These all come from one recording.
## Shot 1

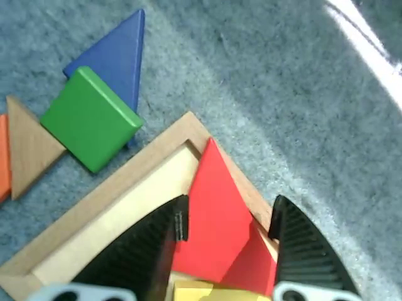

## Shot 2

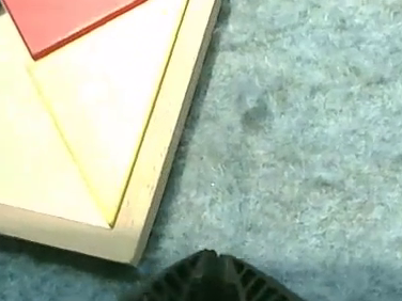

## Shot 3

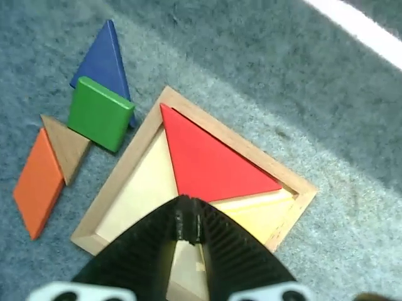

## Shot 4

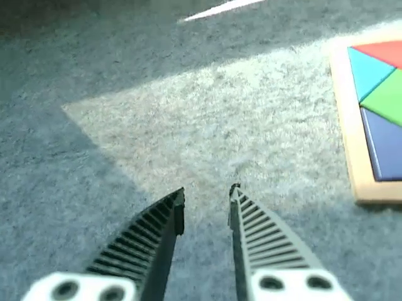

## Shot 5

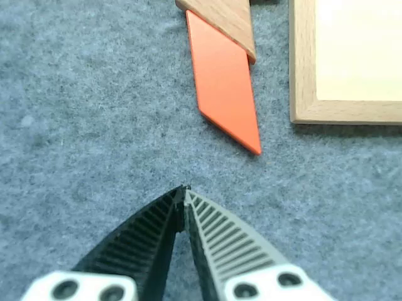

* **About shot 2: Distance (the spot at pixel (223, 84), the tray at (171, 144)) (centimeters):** 3.1
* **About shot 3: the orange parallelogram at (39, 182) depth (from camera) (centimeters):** 18.4
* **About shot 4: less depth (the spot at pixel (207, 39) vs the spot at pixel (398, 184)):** spot at pixel (398, 184)
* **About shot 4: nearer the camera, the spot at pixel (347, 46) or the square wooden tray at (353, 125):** square wooden tray at (353, 125)
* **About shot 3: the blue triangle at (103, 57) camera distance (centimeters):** 17.5
